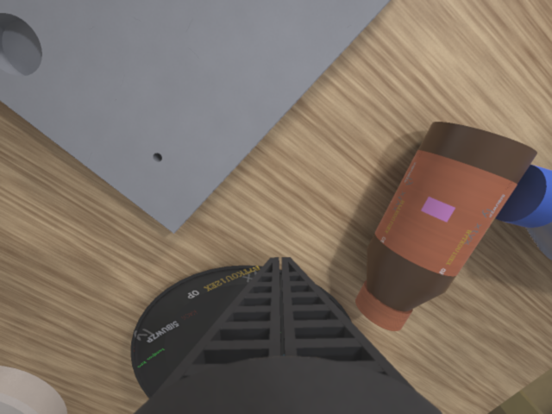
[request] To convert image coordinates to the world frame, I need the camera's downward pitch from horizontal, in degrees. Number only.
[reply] 70
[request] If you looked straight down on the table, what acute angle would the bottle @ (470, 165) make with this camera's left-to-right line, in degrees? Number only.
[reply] 70
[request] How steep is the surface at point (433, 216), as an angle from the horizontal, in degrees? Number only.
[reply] 39
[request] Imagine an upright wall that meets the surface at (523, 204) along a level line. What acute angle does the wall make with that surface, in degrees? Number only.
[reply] 0
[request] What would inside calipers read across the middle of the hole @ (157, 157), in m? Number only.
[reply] 0.005
